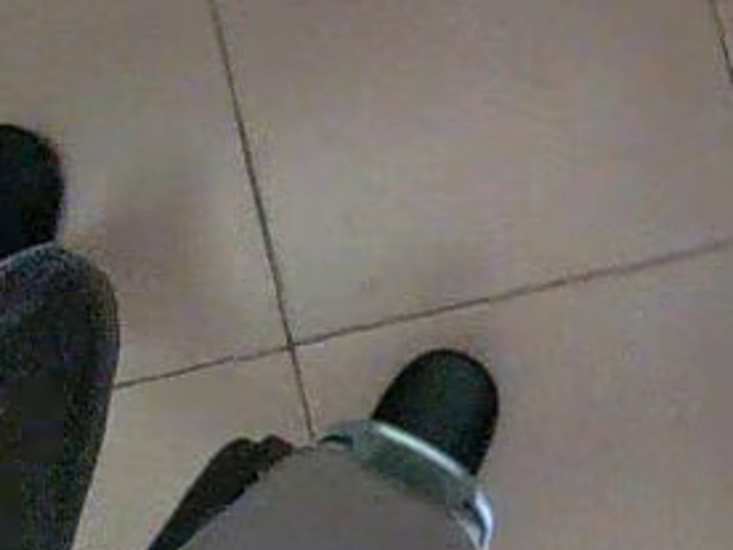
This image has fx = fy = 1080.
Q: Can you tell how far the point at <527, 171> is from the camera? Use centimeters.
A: Estimated at 64.1 centimeters.
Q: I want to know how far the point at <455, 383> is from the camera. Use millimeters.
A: 630 millimeters from the camera.
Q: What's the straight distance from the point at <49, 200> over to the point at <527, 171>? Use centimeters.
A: Around 29.3 centimeters.
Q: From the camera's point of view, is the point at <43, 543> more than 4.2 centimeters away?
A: Yes
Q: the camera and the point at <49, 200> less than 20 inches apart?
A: No
